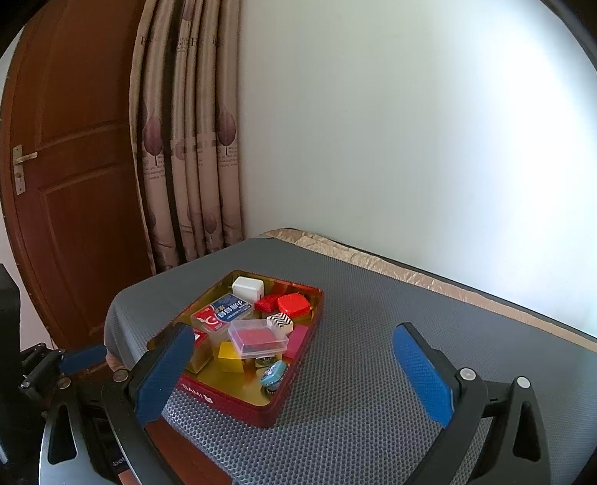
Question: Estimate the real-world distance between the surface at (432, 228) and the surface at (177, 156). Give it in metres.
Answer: 0.830 m

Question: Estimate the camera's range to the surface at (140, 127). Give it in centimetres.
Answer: 61.8 cm

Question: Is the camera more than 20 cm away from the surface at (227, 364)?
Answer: Yes

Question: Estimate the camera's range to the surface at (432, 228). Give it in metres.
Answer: 0.521 m

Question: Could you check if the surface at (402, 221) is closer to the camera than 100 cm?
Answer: Yes

